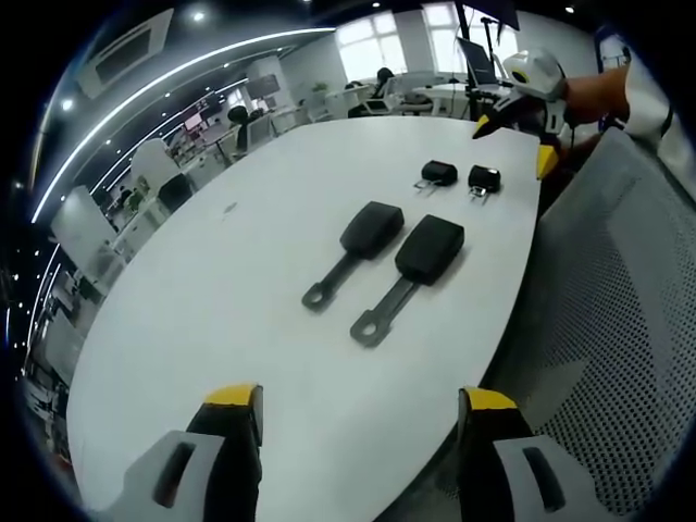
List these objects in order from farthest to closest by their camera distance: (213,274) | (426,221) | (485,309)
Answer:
(213,274) → (426,221) → (485,309)

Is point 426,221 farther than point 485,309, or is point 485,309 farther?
point 426,221

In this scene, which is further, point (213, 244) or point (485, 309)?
point (213, 244)

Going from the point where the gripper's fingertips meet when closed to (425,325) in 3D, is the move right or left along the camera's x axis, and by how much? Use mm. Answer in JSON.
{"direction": "right", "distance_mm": 58}

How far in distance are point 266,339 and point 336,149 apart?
1.661 ft

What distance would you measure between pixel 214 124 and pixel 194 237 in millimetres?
3876

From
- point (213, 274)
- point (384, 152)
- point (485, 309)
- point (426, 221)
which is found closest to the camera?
point (485, 309)

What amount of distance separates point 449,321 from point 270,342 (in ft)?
0.580

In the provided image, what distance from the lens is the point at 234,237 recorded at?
0.370m

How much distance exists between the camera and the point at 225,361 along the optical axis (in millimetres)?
213

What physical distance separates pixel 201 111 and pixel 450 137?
4273 mm

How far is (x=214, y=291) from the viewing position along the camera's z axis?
0.955 feet

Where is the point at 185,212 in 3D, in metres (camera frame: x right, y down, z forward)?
(-0.565, -0.209, 0.585)

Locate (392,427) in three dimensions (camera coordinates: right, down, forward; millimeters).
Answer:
(26, 115, 146)

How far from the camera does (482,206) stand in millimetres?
279

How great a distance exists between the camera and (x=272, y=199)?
16.80 inches

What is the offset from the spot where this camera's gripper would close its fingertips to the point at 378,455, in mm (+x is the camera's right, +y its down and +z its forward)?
(13, 75, 18)

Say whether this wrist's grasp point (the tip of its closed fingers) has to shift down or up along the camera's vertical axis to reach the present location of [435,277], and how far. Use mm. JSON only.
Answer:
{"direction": "up", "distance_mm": 57}

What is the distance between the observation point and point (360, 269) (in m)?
0.255

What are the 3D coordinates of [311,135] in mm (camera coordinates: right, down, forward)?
(-168, -519, 727)

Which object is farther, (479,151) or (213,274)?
(479,151)

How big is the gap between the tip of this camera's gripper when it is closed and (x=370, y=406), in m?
0.064

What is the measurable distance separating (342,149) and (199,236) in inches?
15.94

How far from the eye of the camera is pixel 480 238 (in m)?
0.244

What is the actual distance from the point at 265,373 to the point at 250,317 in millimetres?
77

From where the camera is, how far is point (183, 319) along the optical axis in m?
0.269

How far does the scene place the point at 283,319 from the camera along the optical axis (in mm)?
235
